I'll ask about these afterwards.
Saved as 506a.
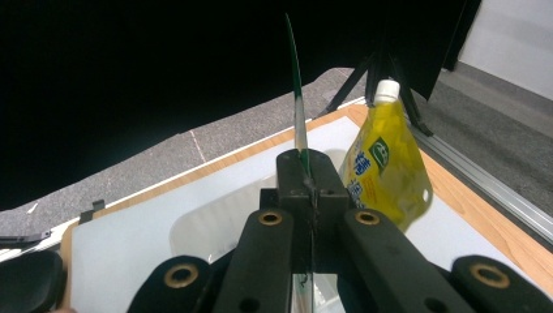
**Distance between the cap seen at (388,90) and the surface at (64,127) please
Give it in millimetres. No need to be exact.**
1227

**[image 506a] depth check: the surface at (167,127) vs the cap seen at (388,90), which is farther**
surface at (167,127)

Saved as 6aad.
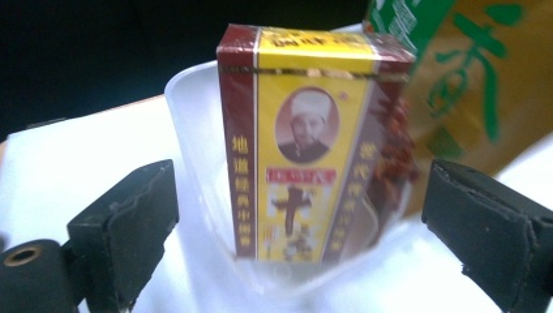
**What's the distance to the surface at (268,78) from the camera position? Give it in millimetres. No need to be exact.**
89

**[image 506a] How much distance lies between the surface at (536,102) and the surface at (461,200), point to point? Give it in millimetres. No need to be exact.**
1402

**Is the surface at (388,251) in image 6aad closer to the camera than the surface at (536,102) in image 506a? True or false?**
true

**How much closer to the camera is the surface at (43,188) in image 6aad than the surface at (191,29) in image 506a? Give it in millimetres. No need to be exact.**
839

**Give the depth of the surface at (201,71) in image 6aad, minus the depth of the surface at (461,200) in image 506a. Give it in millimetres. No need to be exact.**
-218

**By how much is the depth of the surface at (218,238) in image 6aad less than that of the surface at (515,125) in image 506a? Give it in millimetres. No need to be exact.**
1133

